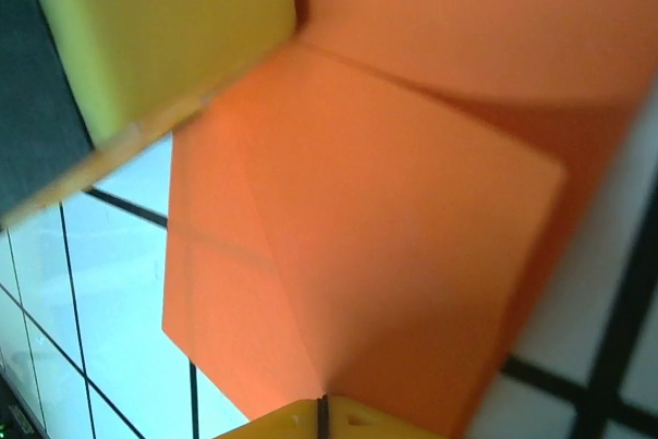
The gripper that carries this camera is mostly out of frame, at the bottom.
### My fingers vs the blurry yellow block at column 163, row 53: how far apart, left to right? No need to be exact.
left: 2cm

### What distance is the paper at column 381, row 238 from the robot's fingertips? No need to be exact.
approximately 4cm

